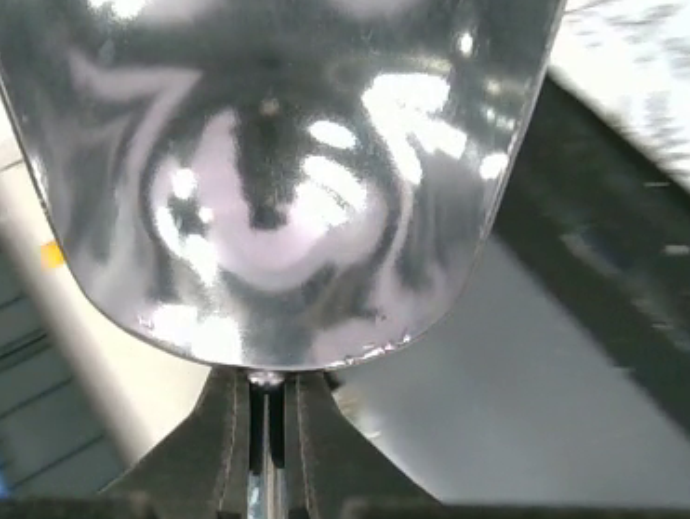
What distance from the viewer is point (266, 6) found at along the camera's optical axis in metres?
0.08

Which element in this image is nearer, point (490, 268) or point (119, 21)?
point (119, 21)

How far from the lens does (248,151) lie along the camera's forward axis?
91 mm

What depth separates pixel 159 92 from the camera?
0.283 feet

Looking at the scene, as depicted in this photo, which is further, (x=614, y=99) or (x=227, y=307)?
(x=614, y=99)

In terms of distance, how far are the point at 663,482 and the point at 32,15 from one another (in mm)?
482

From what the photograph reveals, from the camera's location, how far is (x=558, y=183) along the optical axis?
1.404 feet

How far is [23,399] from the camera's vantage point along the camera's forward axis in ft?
7.51

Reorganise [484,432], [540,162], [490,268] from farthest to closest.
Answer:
1. [484,432]
2. [490,268]
3. [540,162]

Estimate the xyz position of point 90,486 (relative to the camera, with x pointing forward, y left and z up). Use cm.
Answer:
(218.9, 79.0, -70.5)

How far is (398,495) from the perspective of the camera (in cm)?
7.6

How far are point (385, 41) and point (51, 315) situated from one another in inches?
102.61

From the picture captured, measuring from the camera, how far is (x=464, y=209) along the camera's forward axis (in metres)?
0.10

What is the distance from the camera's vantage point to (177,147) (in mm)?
90

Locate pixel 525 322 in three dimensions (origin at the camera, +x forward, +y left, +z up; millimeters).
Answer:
(511, -122, -43)

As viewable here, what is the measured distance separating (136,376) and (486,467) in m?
1.95

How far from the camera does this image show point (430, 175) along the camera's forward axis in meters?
0.10

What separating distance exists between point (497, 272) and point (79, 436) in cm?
207.1

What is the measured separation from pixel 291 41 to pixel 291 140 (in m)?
0.01

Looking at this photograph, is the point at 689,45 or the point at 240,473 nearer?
the point at 240,473

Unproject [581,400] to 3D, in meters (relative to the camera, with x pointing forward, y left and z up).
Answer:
(0.500, -0.157, -0.094)

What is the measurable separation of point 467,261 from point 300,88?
36mm

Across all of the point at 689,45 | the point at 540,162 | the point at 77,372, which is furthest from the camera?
the point at 77,372
